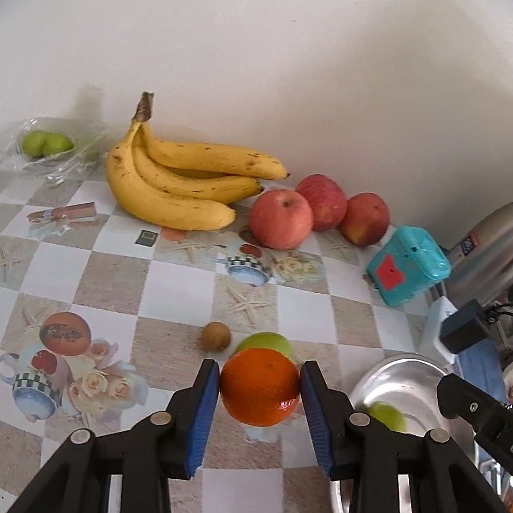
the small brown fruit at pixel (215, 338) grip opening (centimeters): 2.5
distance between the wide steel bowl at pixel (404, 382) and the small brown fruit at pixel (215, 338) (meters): 0.217
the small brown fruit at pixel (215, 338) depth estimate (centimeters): 21.6
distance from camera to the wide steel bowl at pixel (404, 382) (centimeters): 26.8
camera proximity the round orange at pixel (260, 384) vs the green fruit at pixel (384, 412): round orange
